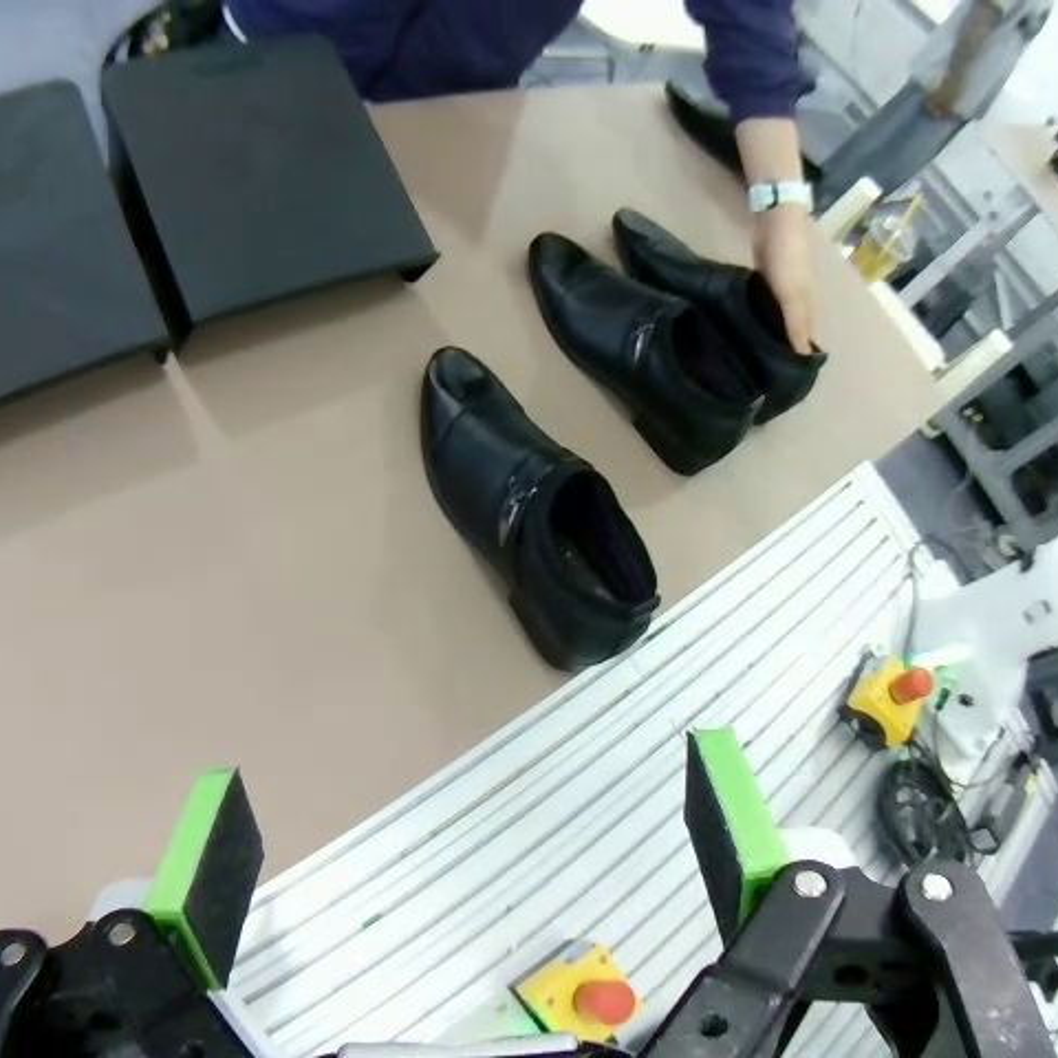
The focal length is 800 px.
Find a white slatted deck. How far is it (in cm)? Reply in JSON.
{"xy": [631, 774], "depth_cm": 71.8}
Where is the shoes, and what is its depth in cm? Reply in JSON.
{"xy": [543, 512], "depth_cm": 52.2}
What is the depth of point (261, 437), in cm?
57.1
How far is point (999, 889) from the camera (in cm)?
78.7
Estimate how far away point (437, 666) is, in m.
0.549
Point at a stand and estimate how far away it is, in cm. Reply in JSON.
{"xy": [265, 175], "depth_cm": 56.2}
